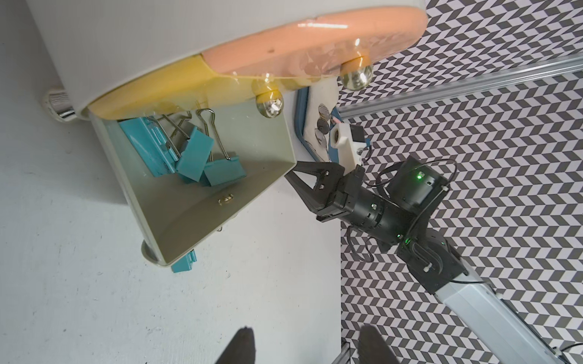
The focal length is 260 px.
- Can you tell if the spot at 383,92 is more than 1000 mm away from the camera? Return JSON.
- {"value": false}
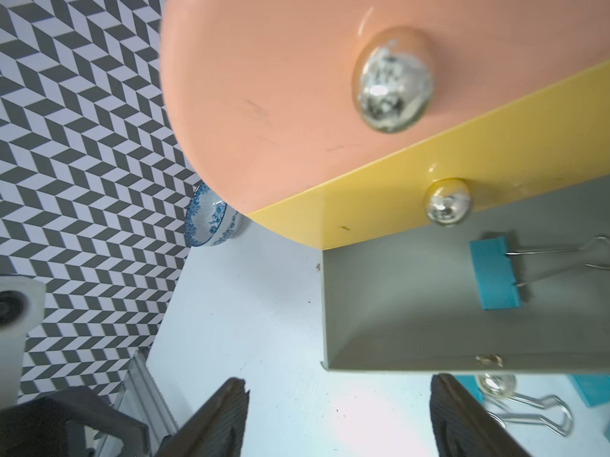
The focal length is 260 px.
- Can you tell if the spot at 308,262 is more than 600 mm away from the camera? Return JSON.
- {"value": false}
